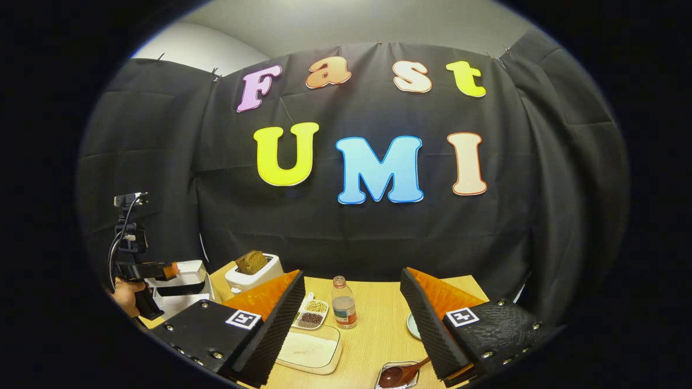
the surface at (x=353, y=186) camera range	779 millimeters
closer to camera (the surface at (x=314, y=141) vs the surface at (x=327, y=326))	The surface at (x=327, y=326)
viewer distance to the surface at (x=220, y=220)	849 millimeters
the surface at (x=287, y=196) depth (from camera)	819 millimeters
